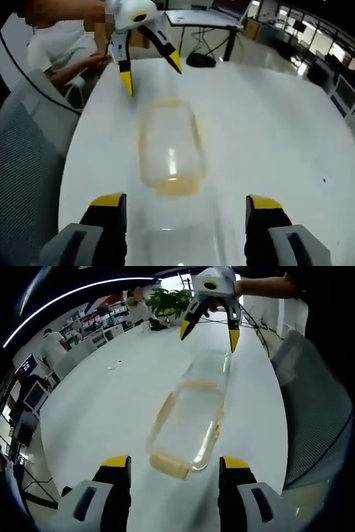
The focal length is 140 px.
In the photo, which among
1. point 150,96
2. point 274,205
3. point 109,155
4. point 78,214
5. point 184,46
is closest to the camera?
point 274,205

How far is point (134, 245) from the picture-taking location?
15.2cm

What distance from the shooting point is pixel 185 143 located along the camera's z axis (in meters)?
0.255

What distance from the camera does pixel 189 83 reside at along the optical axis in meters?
0.368

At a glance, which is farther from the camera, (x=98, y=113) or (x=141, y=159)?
(x=98, y=113)

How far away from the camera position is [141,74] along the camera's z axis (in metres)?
0.388

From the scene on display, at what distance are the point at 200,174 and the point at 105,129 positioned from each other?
205 mm

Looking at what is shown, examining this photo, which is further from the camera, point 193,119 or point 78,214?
point 193,119

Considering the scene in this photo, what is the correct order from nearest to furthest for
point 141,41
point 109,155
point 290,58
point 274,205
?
point 274,205 → point 109,155 → point 141,41 → point 290,58

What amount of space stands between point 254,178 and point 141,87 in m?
0.329

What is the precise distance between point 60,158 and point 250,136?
0.406 m

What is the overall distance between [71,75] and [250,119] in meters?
0.755

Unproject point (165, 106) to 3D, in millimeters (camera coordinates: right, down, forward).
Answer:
(-27, -57, 309)

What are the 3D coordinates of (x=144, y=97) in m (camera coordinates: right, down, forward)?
(-0.077, -0.082, 0.326)

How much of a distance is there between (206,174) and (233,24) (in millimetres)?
509

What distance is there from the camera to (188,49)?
811 millimetres

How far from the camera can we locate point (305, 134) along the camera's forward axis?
288 mm

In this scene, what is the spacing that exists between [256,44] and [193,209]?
15.265 feet

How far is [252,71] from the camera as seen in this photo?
457 millimetres

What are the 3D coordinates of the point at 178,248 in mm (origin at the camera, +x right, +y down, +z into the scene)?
(0, 162, 153)

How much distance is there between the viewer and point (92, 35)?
0.588 m

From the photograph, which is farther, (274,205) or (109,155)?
(109,155)

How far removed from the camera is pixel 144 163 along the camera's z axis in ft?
0.754
